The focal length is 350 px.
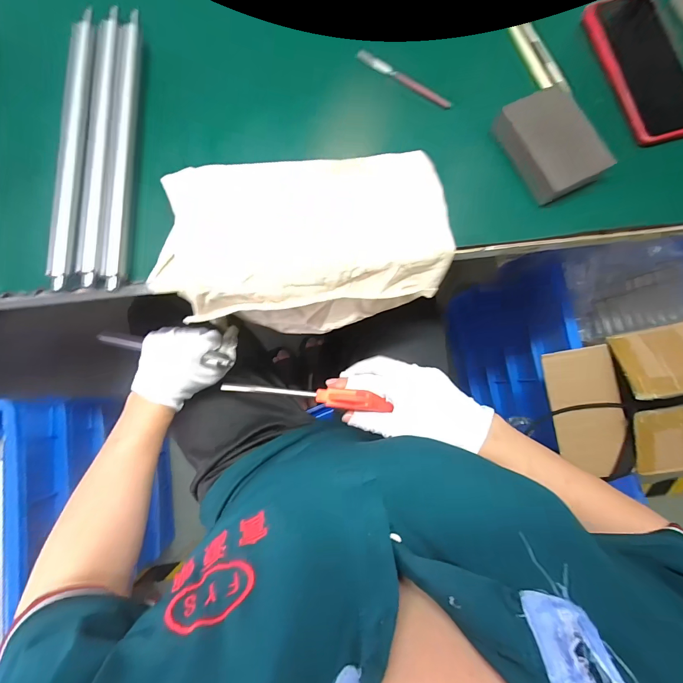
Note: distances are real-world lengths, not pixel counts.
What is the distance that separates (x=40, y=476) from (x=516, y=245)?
76.4cm

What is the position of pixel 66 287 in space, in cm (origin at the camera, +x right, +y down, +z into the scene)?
(-23.4, -4.6, 30.1)

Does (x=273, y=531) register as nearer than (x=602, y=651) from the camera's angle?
No

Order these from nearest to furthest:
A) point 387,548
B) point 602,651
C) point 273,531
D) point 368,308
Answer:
point 602,651
point 387,548
point 273,531
point 368,308

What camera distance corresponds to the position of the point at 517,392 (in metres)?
0.75

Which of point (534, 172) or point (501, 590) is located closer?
point (501, 590)

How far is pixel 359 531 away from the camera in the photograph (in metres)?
0.20

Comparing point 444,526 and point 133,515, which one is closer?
point 444,526

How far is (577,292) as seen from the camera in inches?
22.19

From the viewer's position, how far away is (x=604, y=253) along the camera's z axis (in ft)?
1.91

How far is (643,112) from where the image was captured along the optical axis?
35.8 centimetres

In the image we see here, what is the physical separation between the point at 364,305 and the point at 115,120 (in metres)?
0.28

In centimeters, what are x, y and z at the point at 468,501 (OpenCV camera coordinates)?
(7.9, 9.9, 22.0)

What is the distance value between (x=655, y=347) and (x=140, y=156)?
2.126 feet

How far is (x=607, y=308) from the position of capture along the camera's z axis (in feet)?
1.98

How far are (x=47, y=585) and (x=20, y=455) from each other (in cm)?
35.0

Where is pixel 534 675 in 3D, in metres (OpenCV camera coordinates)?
(0.076, 0.132, 0.140)

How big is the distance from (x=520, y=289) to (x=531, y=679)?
0.68 metres

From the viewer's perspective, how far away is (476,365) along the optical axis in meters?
0.85

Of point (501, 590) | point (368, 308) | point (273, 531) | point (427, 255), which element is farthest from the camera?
point (368, 308)

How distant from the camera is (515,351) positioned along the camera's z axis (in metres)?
0.74

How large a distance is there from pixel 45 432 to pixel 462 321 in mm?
846

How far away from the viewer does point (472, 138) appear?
348 millimetres
